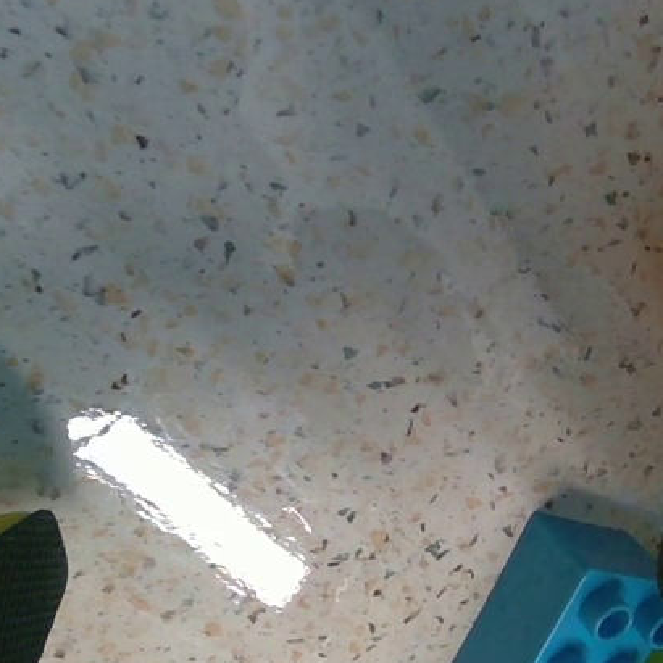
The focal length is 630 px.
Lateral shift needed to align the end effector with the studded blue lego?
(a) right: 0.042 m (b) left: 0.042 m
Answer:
a
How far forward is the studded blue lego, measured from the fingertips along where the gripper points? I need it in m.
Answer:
0.017 m
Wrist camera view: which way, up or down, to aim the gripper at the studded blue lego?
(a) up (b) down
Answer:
b
